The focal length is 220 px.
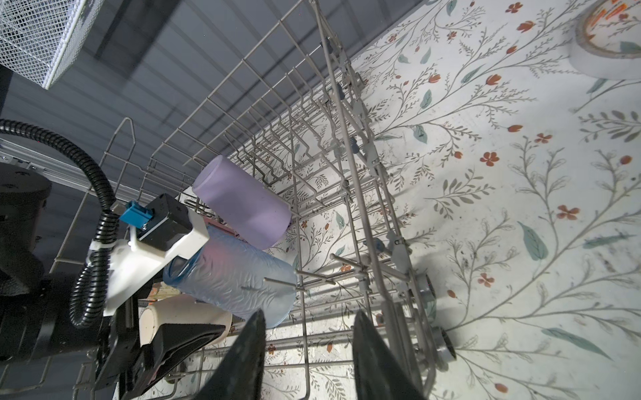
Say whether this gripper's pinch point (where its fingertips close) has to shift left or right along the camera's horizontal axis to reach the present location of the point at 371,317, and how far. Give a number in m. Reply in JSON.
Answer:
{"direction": "right", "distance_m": 0.071}

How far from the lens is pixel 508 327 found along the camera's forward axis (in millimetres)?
195

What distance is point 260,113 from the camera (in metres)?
0.607

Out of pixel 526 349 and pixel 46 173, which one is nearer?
pixel 526 349

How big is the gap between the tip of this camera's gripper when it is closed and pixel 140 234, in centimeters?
15.5

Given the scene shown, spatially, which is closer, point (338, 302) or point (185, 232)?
point (185, 232)

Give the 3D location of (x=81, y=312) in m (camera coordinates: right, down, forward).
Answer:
(-0.172, 0.084, 0.170)

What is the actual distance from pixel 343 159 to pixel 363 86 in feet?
0.478

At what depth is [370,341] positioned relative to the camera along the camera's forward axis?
2.96 inches

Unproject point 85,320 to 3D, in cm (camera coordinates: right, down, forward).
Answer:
(-16.8, 8.9, 16.9)

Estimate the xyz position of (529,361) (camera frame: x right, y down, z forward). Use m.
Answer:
(0.178, 0.126, 0.181)

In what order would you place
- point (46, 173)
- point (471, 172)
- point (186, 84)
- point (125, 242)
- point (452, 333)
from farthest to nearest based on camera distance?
point (46, 173)
point (186, 84)
point (471, 172)
point (452, 333)
point (125, 242)

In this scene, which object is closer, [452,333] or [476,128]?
[452,333]

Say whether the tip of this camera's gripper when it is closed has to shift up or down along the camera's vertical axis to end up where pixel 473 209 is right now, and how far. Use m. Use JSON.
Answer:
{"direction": "up", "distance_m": 0.036}

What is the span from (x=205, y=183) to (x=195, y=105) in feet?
1.289

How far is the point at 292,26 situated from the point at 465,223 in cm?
45.6

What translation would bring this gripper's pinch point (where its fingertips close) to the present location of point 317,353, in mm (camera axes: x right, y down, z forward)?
(13, 142, 195)

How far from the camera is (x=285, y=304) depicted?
27.7 centimetres

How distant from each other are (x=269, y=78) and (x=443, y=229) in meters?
0.480

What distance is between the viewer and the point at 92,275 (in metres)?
0.171

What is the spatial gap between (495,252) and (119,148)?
0.886 meters

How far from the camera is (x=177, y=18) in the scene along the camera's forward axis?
42.8 cm

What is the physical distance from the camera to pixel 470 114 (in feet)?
0.926

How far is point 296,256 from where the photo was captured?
0.371 meters

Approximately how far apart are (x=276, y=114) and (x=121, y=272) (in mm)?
474

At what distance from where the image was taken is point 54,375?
54.9 cm

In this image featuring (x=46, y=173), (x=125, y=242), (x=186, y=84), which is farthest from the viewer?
(x=46, y=173)
